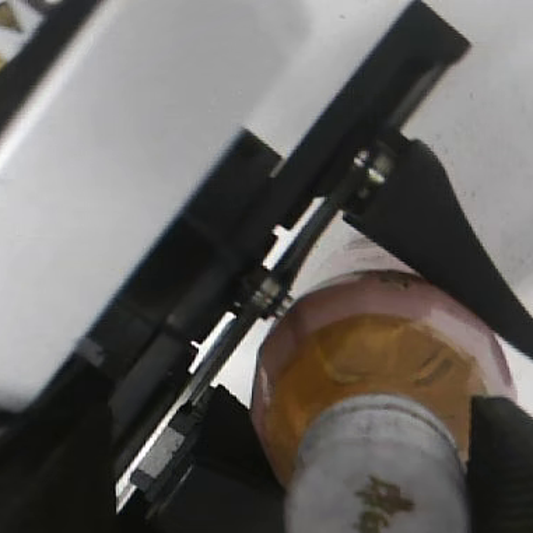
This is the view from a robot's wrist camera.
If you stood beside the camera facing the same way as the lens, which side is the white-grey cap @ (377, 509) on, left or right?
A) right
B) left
A) right
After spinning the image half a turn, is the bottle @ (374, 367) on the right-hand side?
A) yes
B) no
B) no
